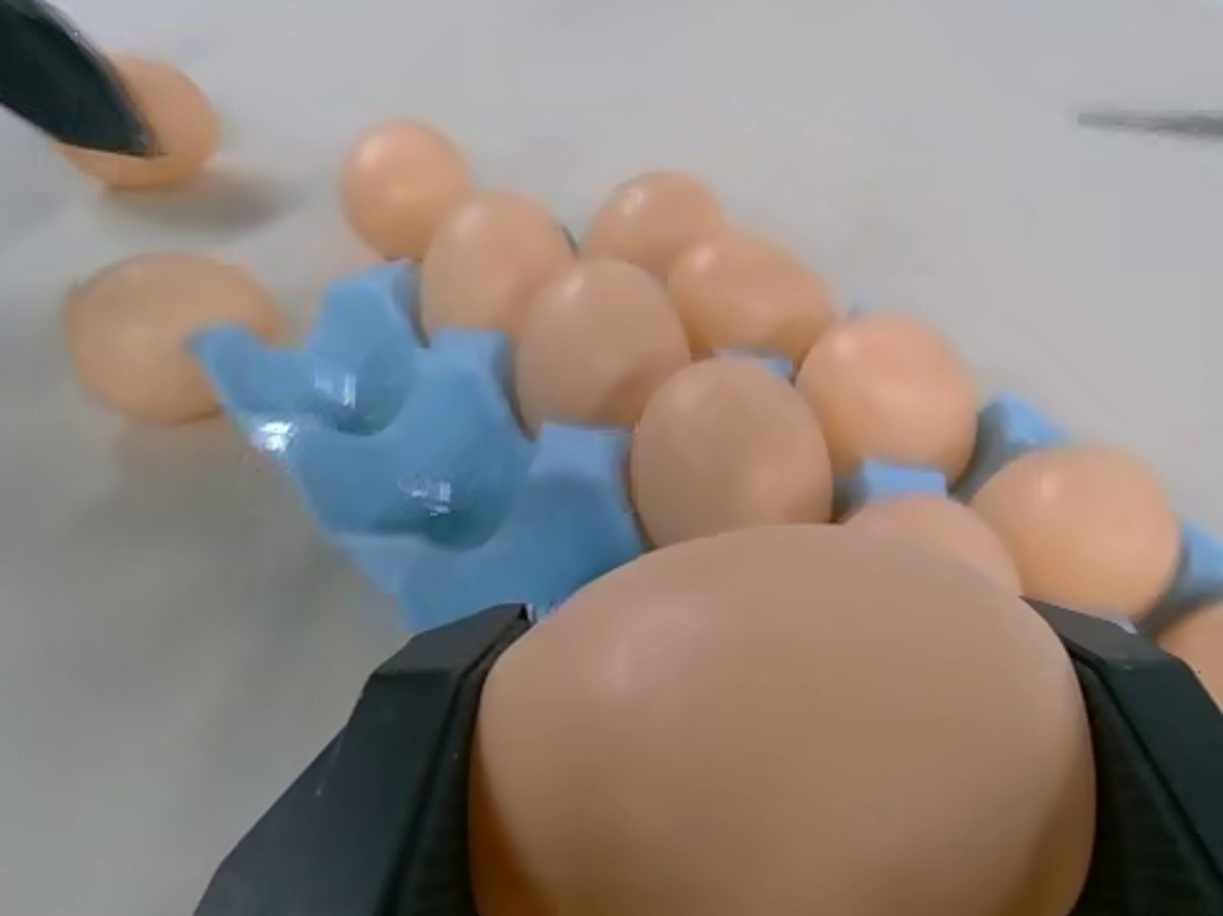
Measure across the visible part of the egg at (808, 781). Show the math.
Real size ≈ 4.7 cm
Opposite edges: (471, 851), (1086, 725)
Size in the image = √((1086 - 471)² + (851 - 725)²) = 628 px
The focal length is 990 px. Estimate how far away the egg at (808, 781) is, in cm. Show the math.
Depth = focal length · real size / size in the image = 990 · 4.7 / 628 = 7.4 cm
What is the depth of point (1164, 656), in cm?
8.1
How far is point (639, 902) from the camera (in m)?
0.068
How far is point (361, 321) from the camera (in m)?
0.257
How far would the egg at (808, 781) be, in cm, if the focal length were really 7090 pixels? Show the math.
Depth = focal length · real size / size in the image = 7090 · 4.7 / 628 = 53.1 cm
